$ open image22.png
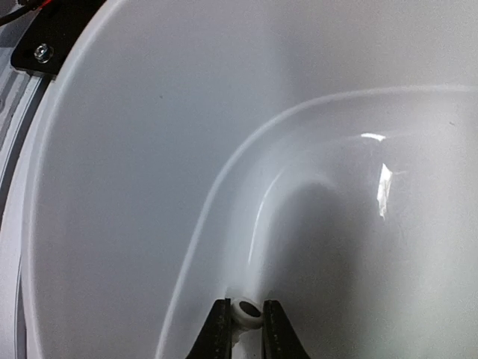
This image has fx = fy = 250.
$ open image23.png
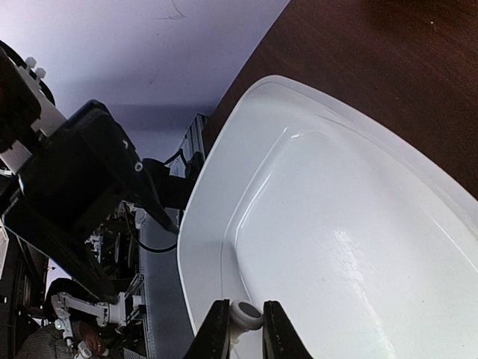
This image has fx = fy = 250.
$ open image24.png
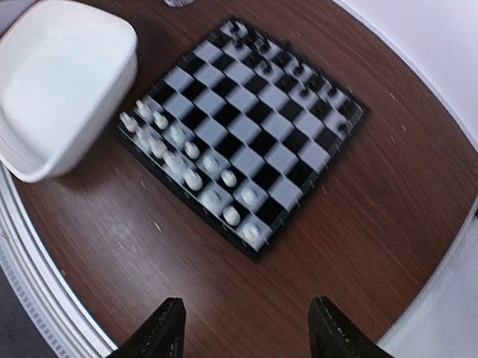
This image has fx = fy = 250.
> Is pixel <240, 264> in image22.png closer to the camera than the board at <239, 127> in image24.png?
Yes
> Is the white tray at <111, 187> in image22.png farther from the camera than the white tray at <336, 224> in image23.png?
No
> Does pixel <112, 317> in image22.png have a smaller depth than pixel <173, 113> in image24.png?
Yes
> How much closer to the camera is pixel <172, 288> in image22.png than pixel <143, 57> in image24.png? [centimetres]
26.8
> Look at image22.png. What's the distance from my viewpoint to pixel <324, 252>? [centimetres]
10.2
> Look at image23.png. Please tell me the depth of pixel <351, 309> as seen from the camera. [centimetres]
18.9
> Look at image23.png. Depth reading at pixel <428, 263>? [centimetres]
14.5
